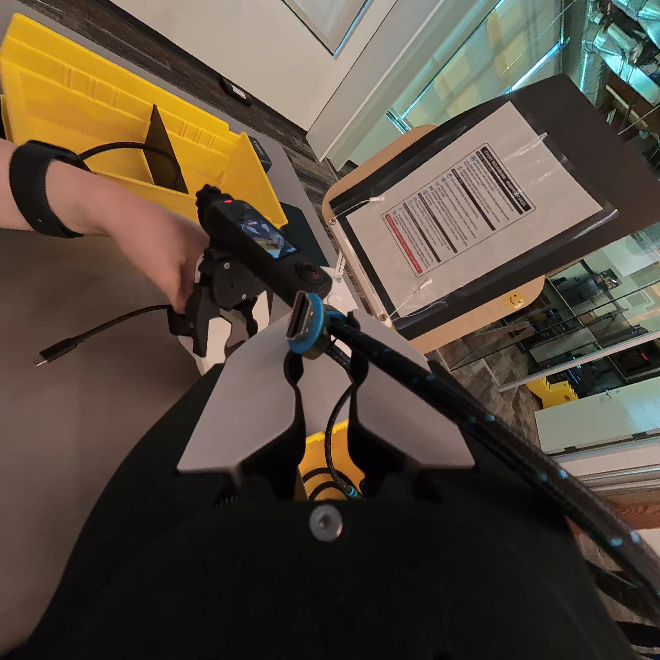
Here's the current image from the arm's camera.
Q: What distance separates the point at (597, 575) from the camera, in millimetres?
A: Roughly 80mm.
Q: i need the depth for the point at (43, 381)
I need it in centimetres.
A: 24.6cm from the camera.
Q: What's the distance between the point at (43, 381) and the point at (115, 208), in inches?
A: They're about 6.6in apart.
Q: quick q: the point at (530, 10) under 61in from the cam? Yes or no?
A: No
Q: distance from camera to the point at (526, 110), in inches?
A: Around 15.3in.
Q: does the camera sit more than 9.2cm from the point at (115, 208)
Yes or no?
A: Yes
